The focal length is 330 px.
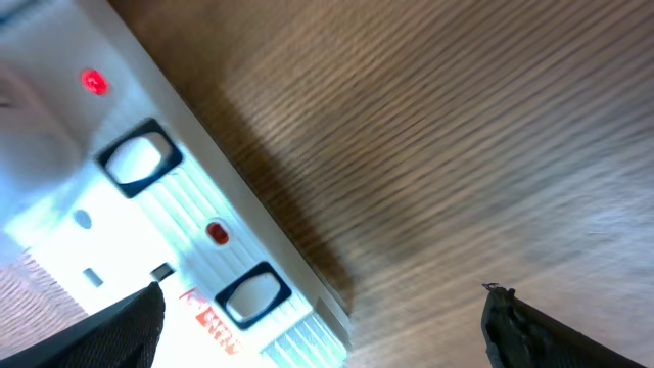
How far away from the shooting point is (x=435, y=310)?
0.404 feet

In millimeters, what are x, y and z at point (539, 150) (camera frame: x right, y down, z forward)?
(67, -10, 102)

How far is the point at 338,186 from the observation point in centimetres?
11.3

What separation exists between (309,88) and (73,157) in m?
0.067

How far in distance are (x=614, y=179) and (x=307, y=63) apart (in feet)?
0.334

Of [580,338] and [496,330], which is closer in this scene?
[580,338]

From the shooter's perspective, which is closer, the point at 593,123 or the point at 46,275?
the point at 593,123

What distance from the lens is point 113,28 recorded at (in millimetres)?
96

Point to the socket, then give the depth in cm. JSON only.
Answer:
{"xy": [175, 214], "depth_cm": 9.9}

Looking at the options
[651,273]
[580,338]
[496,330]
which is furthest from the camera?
[651,273]

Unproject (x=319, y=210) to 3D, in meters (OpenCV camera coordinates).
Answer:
(-0.002, 0.009, 0.116)

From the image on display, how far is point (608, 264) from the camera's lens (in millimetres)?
110

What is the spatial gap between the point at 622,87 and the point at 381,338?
0.114m

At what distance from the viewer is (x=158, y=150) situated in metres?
0.094

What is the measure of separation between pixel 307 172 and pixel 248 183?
21 millimetres

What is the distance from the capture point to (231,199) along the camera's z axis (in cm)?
10.1

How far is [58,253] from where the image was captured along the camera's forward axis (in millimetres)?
103

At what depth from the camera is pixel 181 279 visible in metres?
0.103
